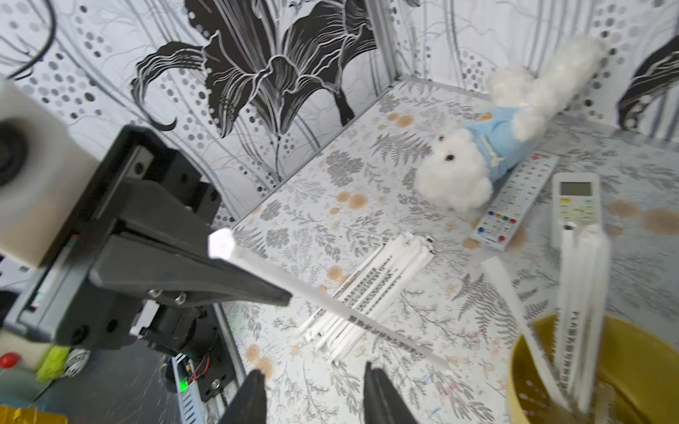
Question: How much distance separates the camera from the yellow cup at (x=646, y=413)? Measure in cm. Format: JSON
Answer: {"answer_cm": 27.8}

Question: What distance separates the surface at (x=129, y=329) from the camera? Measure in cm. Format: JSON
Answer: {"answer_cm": 14.6}

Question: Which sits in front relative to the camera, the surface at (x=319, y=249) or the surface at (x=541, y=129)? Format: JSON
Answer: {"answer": "surface at (x=541, y=129)"}

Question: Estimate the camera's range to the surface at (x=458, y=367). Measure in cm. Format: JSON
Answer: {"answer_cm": 39.7}

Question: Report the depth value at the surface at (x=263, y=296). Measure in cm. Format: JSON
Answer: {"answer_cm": 13.0}

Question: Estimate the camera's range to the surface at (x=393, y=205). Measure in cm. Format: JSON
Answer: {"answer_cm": 59.3}

